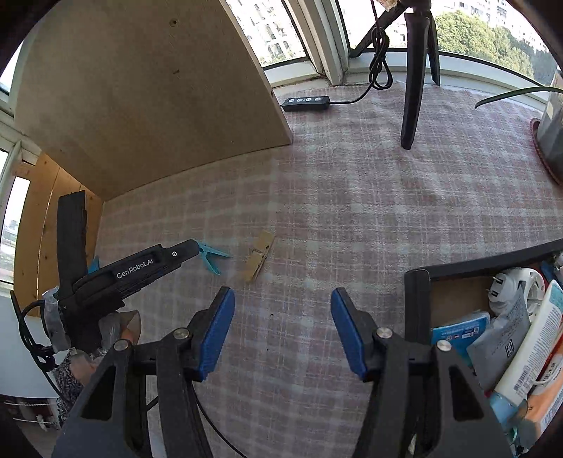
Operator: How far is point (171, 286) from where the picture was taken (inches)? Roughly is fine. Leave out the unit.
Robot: 12
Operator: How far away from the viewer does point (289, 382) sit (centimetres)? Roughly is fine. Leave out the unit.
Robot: 20
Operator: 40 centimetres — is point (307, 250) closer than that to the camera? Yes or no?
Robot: Yes
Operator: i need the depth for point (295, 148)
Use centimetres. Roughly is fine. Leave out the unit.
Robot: 27
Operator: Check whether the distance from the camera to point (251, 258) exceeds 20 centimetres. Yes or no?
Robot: Yes
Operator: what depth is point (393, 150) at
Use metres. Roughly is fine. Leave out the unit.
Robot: 0.22
